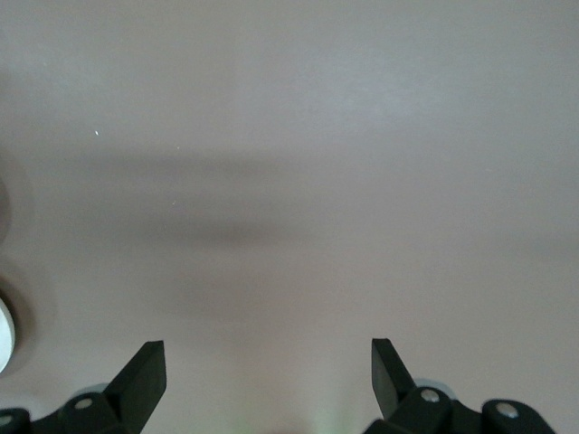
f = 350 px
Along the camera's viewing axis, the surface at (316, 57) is 47 centimeters out.
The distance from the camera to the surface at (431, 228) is 52 centimeters.
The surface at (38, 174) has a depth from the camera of 52 centimeters.
